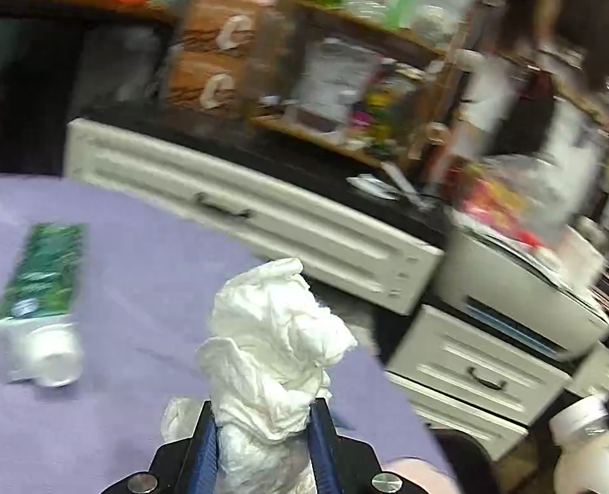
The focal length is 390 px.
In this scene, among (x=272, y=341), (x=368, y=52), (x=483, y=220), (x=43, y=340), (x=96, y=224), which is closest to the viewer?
(x=272, y=341)

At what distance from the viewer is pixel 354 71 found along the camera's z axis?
0.793 m

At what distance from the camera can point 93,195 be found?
15.86 inches

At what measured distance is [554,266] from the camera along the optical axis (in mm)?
624

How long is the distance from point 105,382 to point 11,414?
63mm

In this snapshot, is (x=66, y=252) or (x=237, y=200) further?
(x=237, y=200)

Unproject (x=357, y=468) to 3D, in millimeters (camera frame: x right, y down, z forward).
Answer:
(13, 51, 79)

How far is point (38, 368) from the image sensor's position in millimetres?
160

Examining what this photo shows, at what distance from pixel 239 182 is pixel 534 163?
0.636 metres

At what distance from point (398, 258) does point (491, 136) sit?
0.535 m

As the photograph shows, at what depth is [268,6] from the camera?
0.800 meters

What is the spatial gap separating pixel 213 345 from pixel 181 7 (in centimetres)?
108.5

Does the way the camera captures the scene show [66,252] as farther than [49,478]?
Yes

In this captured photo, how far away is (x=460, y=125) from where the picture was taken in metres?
0.901

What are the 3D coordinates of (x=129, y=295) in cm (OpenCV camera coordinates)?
(-13.6, 3.5, 27.8)

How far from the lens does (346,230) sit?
688mm

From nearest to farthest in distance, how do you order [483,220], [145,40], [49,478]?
[49,478], [483,220], [145,40]

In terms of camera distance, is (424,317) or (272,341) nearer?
(272,341)

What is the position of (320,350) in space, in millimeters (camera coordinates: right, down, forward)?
(5, 28, 101)

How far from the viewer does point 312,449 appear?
0.097 metres

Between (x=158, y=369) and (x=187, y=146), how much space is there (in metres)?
0.558

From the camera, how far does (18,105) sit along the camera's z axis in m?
1.036

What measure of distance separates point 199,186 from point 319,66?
0.396 meters
